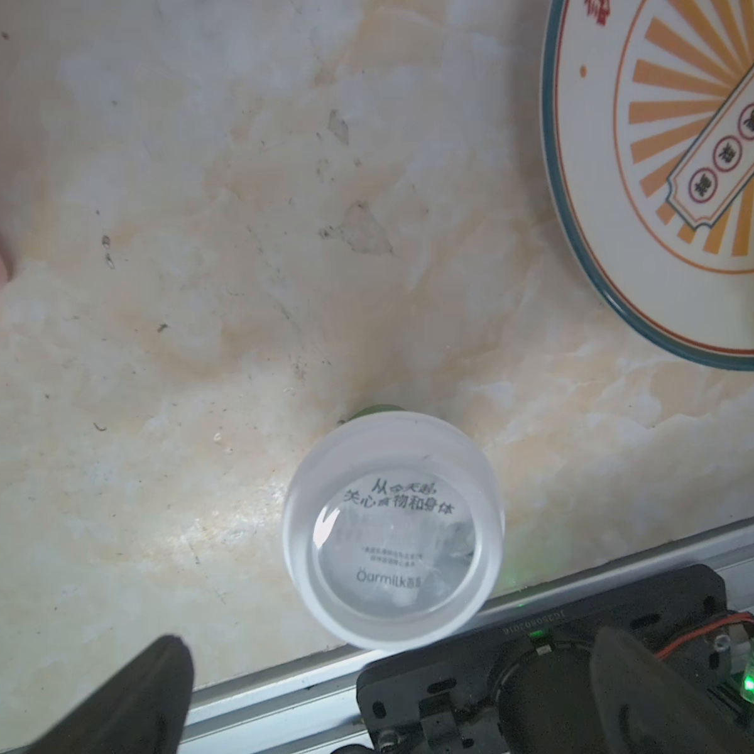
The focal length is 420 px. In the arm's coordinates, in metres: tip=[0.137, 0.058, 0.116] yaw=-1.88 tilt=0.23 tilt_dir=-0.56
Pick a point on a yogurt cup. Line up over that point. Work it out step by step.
Yogurt cup: at (389, 541)
Going straight down, the gripper lands at: (392, 554)
Error right in the image ≈ -0.001 m
Error up in the image ≈ 0.004 m
Image right, in the arm's axes = (cos(yaw), sin(yaw)) = (cos(-1.88), sin(-1.88)) = (-0.304, -0.953)
Image up, in the arm's axes = (-sin(yaw), cos(yaw)) = (0.953, -0.304)
Move = error right × image right + error up × image up = -0.001 × (-0.304, -0.953) + 0.004 × (0.953, -0.304) = (0.004, 0.000) m
Goal = tip + move = (0.137, 0.058) + (0.004, 0.000) = (0.141, 0.058) m
Length of the move = √(0.004² + 0.000²) = 0.004 m
Lined up before moving (within 0.02 m)? 0.004 < 0.02, so yes
